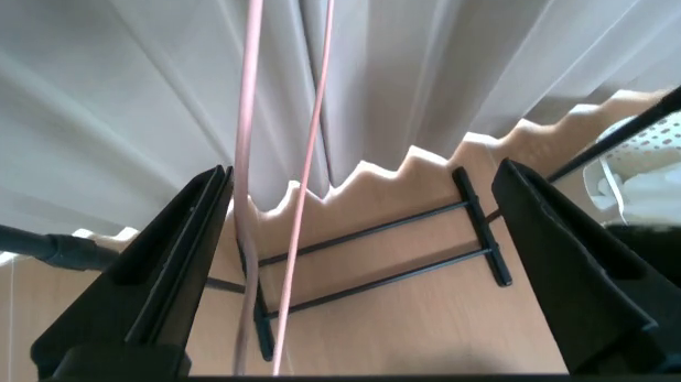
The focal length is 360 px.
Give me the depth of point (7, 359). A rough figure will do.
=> Depth: 106 cm.
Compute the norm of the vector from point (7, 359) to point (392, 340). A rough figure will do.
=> Somewhere around 116 cm.
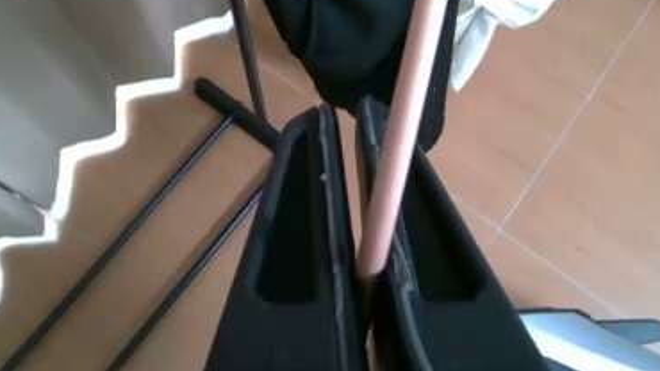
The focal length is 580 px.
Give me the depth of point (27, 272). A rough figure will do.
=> Depth: 118 cm.
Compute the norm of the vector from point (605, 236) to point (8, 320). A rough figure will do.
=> Somewhere around 123 cm.
